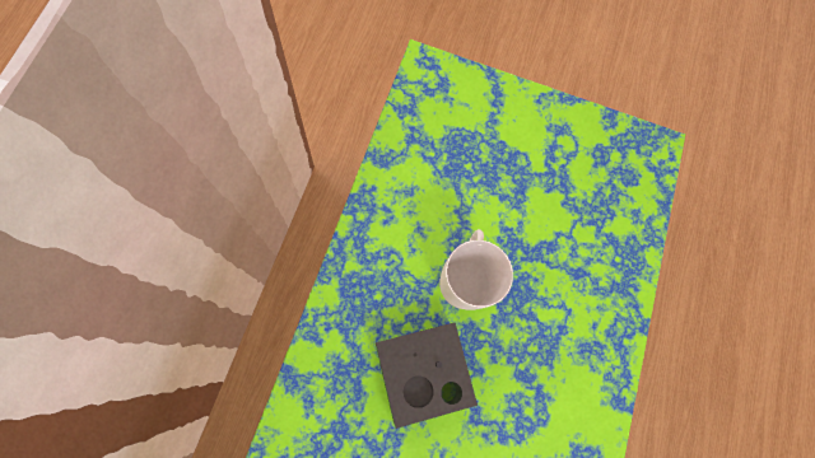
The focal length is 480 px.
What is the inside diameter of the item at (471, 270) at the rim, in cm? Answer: 10
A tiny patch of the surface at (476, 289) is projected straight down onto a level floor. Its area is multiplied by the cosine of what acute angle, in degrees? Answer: 0
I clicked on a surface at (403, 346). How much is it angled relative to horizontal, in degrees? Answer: 0
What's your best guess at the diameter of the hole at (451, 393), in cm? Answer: 3
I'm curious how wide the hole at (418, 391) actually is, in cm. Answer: 4
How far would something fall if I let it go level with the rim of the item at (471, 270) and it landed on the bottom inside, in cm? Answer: 11
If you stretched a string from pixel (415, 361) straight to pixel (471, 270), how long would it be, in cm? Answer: 18
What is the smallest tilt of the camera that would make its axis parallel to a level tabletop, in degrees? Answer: 74
